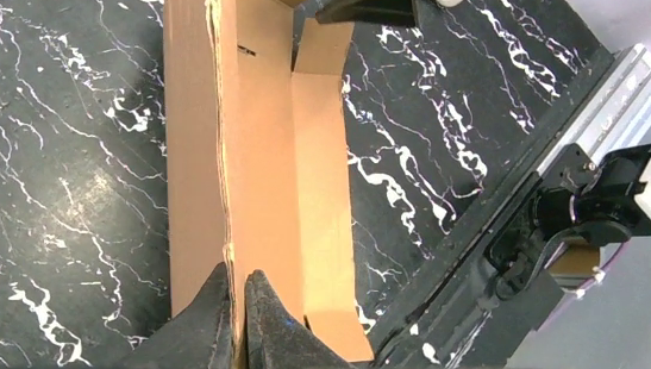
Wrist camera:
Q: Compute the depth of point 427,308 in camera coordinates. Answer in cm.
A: 58.7
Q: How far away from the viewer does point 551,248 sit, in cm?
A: 65.8
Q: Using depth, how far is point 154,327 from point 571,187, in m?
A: 0.523
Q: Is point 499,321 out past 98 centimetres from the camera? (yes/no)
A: No
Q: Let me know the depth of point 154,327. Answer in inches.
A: 18.0
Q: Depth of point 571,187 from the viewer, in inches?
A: 26.6
